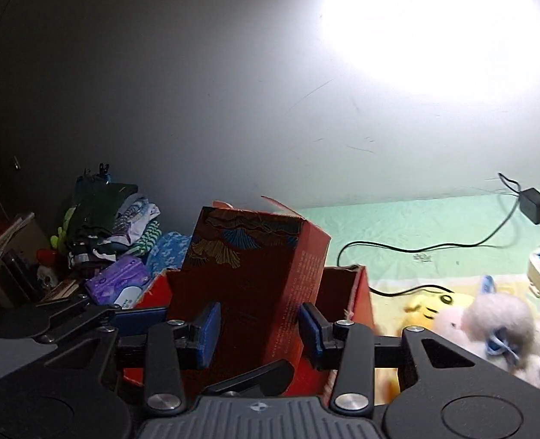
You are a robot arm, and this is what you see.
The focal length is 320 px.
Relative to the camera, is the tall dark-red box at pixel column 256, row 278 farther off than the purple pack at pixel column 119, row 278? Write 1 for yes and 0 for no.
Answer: 0
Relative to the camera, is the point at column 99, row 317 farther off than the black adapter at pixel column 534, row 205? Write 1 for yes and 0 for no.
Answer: 0
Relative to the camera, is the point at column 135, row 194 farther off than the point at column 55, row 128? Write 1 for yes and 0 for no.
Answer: 0
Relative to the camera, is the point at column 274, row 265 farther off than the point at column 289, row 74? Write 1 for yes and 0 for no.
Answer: 0
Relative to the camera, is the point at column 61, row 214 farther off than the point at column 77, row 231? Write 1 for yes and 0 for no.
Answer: 1
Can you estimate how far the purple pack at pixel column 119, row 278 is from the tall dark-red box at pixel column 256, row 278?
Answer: 67.7 centimetres
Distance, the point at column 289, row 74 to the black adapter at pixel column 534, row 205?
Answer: 55.1 centimetres
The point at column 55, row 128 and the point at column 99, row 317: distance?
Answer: 125.4 centimetres
